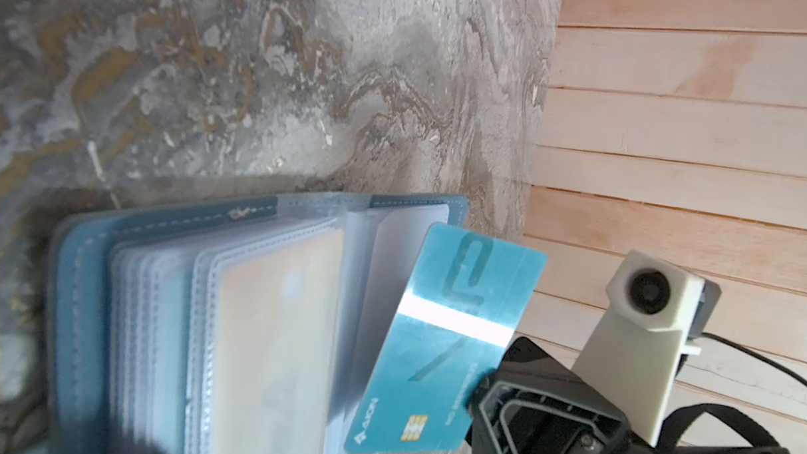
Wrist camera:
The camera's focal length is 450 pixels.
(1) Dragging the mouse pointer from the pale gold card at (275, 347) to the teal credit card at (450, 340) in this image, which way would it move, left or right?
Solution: right
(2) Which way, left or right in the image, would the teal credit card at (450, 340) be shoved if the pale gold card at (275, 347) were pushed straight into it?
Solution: right
